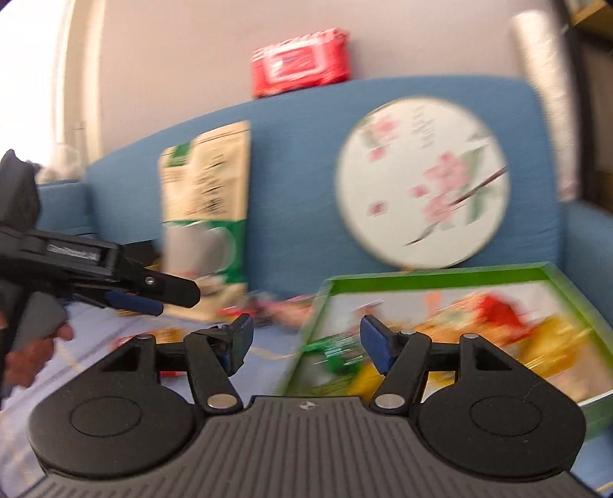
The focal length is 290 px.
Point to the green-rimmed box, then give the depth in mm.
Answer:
(441, 274), 304 mm

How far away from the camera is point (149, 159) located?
0.518 metres

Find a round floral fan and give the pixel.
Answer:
(421, 184)

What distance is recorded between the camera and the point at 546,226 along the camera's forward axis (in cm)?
26.6

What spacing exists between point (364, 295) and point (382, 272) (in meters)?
0.044

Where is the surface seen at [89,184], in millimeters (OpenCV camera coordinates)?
(-624, -189, 613)

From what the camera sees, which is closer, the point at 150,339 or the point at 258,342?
the point at 150,339

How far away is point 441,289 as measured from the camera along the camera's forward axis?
12.18 inches

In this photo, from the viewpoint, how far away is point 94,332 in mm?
357

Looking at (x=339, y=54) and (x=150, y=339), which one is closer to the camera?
(x=150, y=339)

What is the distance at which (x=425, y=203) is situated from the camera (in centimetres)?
30.7

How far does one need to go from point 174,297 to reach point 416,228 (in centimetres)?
26.5

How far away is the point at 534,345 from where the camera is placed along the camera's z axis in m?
0.161

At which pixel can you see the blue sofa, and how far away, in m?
[290, 184], 0.397 m

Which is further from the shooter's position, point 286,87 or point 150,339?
point 286,87

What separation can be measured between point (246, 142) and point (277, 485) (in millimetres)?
405

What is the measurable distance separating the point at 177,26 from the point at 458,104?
0.643 m

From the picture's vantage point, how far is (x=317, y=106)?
1.268 feet

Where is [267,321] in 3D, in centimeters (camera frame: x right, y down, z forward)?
(-5.9, 9.6, 38.7)

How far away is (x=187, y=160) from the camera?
1.376 feet
